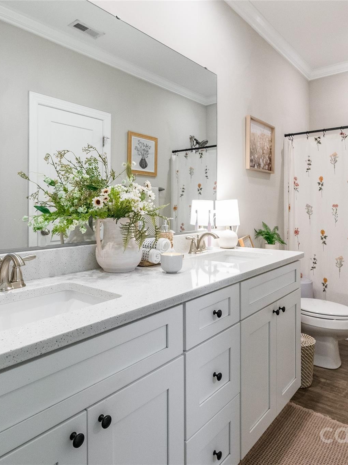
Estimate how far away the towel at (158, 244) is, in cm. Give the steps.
Opposite edges: (143, 241), (171, 247)
Real size ≈ 14.6 cm
Apparent size = √((171 - 143)² + (247 - 241)²) = 29 px
Focal length ≈ 310 px
Depth = focal length × real size / apparent size = 310 × 14.6 / 29 = 156.1 cm
